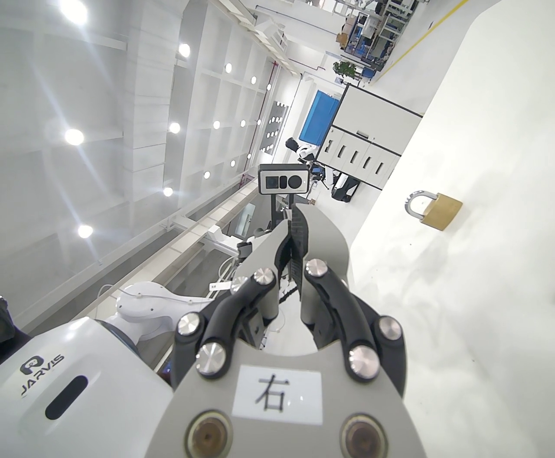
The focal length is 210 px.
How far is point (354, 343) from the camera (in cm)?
6.1
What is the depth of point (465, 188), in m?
0.26
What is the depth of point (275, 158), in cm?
612.6
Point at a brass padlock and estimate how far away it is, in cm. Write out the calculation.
Location: (440, 212)
Endpoints: (424, 224), (438, 193)
Size in the image = sqrt((438 - 424)**2 + (224 - 193)**2) = 34 px
Real size ~ 4.3 cm
Distance = focal length * real size / size in the image = 210 * 4.3 / 34 = 26.6 cm
